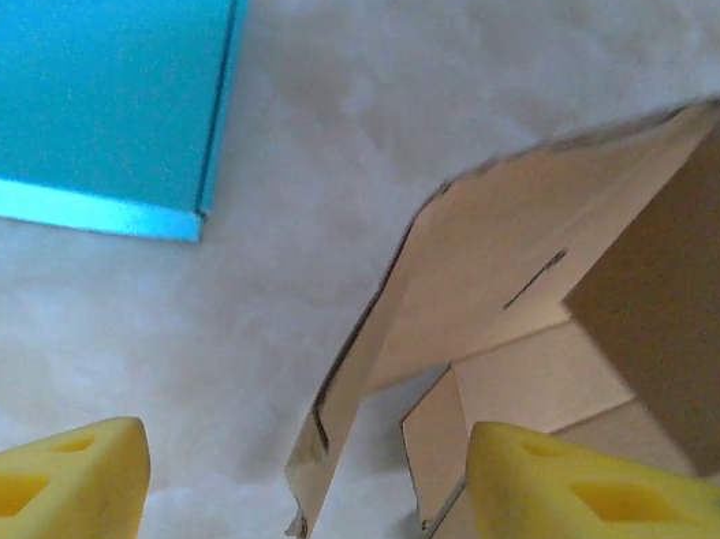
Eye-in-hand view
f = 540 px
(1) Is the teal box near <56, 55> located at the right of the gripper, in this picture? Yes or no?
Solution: no
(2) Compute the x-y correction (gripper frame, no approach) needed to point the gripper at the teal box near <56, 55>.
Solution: 9.5 centimetres left, then 5.0 centimetres up
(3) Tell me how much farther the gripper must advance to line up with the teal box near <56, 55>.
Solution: 14.2 centimetres
